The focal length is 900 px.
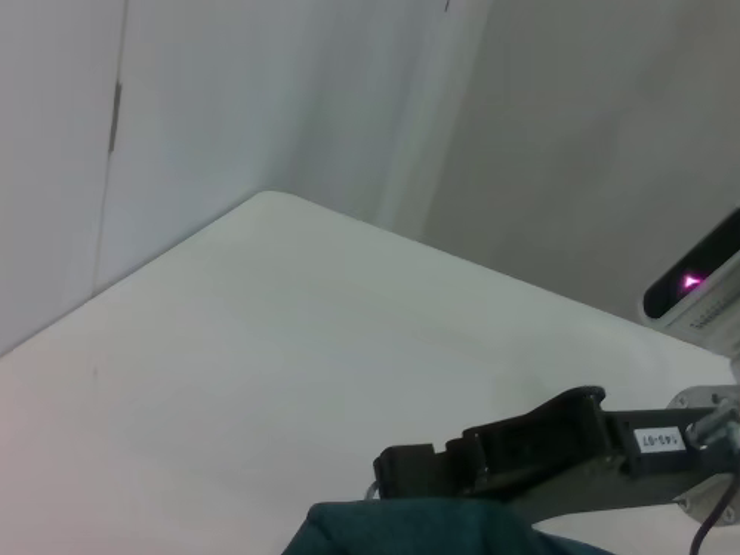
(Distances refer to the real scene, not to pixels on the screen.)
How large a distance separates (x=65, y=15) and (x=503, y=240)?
4.043ft

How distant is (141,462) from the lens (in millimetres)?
485

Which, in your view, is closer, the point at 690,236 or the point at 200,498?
the point at 200,498

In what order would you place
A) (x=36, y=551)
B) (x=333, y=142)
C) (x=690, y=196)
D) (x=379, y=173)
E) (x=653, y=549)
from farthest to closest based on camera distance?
1. (x=690, y=196)
2. (x=379, y=173)
3. (x=333, y=142)
4. (x=653, y=549)
5. (x=36, y=551)

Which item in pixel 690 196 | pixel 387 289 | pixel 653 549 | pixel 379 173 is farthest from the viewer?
pixel 690 196

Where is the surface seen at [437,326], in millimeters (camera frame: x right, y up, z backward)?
(52, -38, -702)

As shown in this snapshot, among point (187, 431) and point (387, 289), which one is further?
point (387, 289)

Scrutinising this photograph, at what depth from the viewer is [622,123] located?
1.492 meters

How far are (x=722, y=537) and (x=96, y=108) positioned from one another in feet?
1.528

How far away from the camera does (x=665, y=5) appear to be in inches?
55.38

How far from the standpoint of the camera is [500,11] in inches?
57.34

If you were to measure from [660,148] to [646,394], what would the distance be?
90.0 cm

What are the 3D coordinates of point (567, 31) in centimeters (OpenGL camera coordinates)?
(31.9, 39.7, -144.9)

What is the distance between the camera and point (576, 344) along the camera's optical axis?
736mm

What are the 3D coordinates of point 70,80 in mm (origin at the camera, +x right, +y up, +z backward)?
(-160, 105, -485)

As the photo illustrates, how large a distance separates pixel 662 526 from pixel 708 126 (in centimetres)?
105.3

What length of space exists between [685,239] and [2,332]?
1.276 meters

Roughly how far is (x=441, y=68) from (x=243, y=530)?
94.1 cm

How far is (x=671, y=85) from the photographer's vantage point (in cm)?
145.4

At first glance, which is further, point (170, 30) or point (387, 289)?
point (387, 289)

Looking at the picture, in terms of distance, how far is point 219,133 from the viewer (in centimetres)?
69.0

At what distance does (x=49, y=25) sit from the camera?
44.8 cm

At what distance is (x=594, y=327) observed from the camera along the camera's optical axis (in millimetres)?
771
